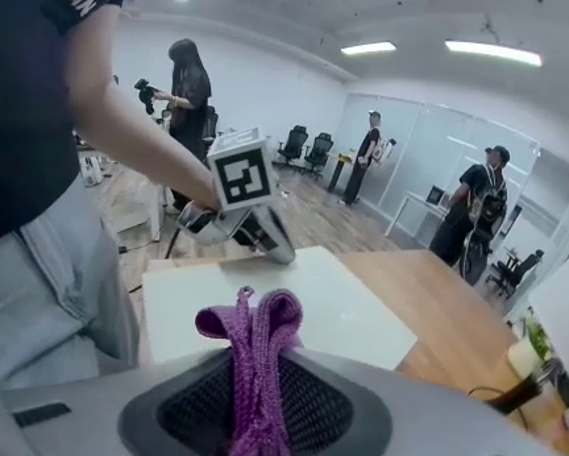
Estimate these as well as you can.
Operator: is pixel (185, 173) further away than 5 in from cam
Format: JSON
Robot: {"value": true}
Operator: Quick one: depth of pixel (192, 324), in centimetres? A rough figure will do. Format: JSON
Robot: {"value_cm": 17}
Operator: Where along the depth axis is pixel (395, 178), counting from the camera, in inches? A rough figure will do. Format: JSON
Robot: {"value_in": 147}
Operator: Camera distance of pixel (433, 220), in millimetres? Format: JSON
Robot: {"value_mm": 2966}
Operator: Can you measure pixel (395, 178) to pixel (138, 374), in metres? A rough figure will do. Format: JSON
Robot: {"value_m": 4.45}
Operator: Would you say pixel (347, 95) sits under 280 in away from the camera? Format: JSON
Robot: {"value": true}
